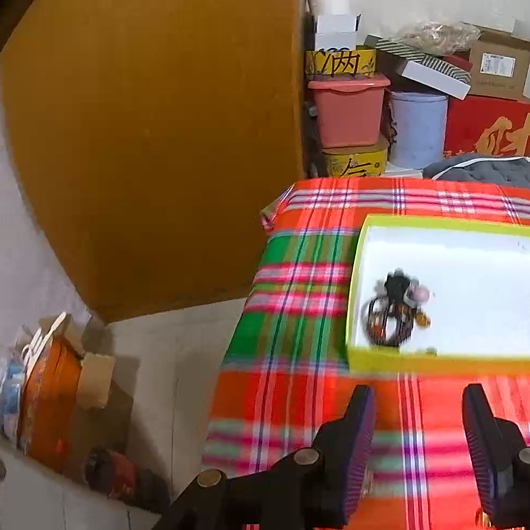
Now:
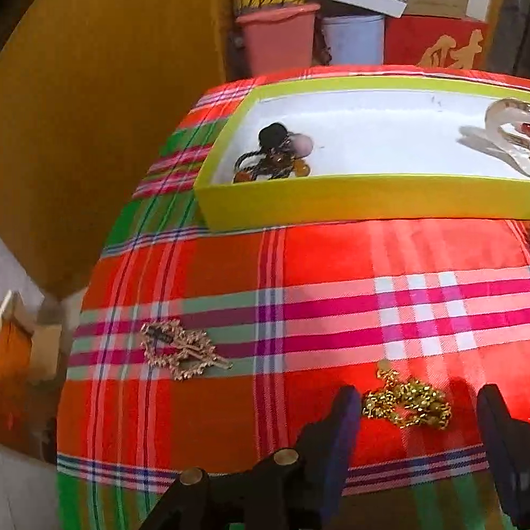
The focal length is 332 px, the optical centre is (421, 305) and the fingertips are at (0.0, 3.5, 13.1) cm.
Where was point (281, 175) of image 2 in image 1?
[405, 324]
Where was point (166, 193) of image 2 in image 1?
[290, 314]
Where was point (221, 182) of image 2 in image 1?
[365, 339]
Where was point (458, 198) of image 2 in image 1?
out of view
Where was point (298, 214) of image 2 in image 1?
[429, 371]
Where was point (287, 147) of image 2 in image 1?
[410, 298]
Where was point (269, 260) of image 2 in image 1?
[408, 407]
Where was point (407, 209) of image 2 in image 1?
[507, 370]
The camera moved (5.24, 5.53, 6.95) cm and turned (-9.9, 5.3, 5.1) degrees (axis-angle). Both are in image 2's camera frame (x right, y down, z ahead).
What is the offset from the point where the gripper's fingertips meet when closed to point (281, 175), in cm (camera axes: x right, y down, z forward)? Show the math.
Same point in image 1: (405, 324)
Lens distortion: too large to triangulate
Depth by eye ~ 18.1 cm
Right of the camera ~ -8.7 cm
Down from the camera ~ -8.1 cm
From the fingertips = (right, down, depth) - fingertips = (-8.7, -8.1, 18.1) - (0.0, 3.5, 13.1) = (-8.7, -11.6, 5.0) cm
Between the fingers? no
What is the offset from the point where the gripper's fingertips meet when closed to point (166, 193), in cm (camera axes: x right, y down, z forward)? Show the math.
Same point in image 1: (290, 314)
Lens distortion: too large to triangulate
Depth by eye ~ 17.6 cm
Right of the camera ~ -18.4 cm
Down from the camera ~ -8.1 cm
From the fingertips = (right, down, depth) - fingertips = (-18.4, -8.1, 17.6) - (0.0, 3.5, 13.1) = (-18.4, -11.6, 4.5) cm
Between the fingers? no
